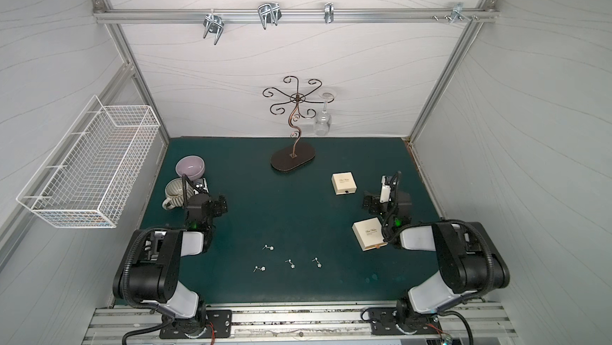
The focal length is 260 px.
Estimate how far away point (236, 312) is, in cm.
77.8
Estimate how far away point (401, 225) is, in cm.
76.3
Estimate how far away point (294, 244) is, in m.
0.907
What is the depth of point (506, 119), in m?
0.769
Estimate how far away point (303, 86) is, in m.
0.984
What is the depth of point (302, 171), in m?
1.124
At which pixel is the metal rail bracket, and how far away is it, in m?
(457, 12), 0.787 m
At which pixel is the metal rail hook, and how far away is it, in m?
(328, 15), 0.802 m
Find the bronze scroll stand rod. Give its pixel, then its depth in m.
(299, 135), 1.076 m
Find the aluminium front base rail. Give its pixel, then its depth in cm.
(342, 322), 76.7 cm
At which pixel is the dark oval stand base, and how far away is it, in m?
(286, 158), 1.143 m
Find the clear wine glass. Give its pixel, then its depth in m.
(323, 120), 0.983 m
